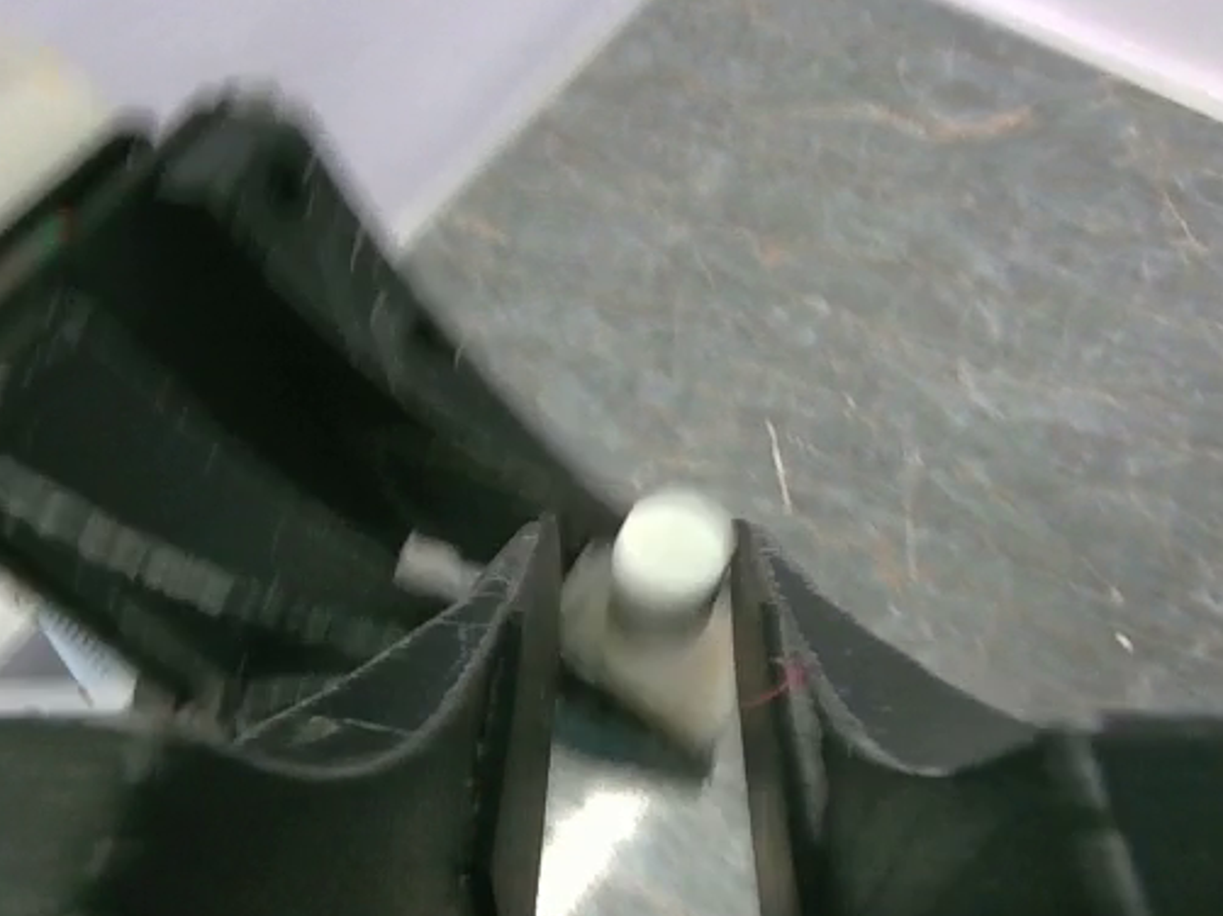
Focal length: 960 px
width across the frosted round brush cap seen at (676, 534):
16 millimetres
sensor-to-frosted round brush cap seen at (676, 534) distance:
132 millimetres
